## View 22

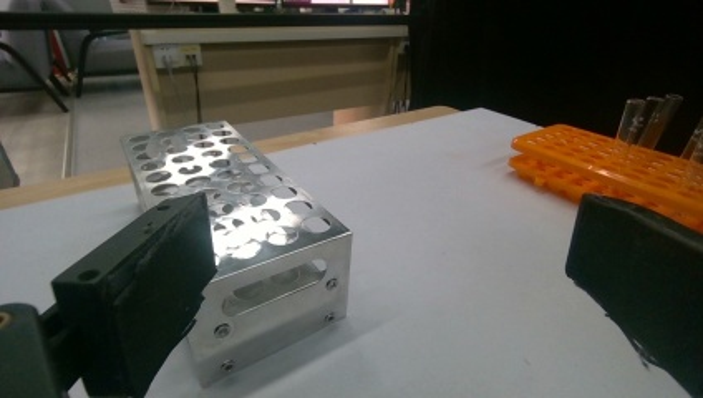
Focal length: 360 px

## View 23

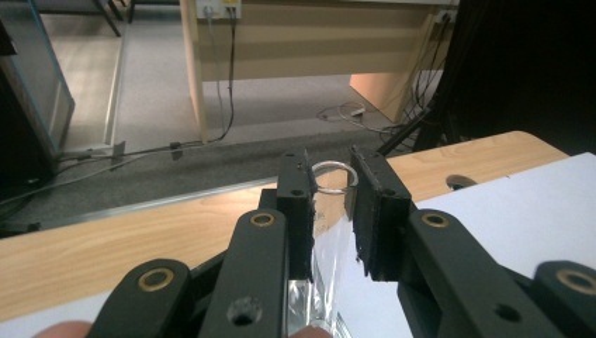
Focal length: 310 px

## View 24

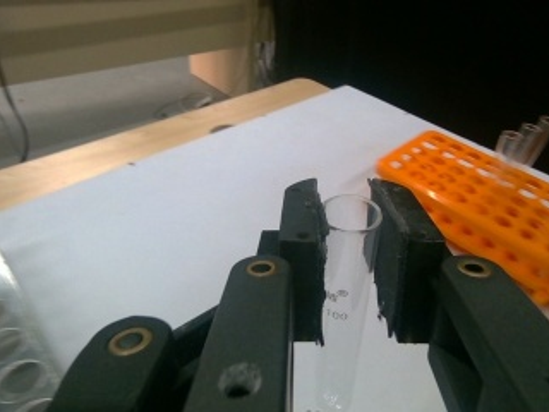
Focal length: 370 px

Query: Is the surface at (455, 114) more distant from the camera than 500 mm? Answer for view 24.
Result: Yes
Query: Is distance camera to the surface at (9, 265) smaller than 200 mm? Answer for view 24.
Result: No
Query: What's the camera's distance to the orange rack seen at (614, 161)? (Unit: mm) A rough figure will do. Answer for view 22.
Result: 395 mm
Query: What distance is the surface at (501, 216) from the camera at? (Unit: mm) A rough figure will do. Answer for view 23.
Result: 349 mm
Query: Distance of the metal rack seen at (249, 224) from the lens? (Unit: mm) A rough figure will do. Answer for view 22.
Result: 224 mm
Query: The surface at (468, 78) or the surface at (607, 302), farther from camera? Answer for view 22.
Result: The surface at (468, 78)
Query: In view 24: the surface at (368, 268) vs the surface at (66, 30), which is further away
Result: The surface at (66, 30)
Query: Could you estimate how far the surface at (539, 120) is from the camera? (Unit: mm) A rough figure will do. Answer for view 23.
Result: 1127 mm
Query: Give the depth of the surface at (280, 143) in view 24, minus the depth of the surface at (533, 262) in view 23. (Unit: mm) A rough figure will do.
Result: 184 mm
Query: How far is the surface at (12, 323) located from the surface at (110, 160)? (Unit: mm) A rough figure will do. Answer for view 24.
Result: 303 mm
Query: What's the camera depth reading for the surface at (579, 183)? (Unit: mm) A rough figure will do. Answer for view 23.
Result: 416 mm
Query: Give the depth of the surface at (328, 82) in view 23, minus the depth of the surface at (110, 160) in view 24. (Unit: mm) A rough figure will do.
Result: 1866 mm
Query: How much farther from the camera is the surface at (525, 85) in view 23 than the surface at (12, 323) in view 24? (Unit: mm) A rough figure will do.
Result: 962 mm
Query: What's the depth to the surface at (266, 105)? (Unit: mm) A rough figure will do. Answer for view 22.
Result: 1710 mm
